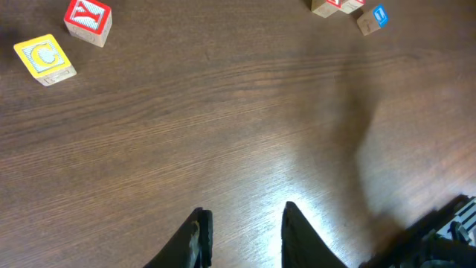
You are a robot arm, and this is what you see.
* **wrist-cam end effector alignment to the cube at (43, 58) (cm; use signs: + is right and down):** -16.5, -4.1
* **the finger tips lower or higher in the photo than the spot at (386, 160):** lower
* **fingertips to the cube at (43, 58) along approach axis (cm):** 14.0
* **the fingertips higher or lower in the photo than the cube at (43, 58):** lower
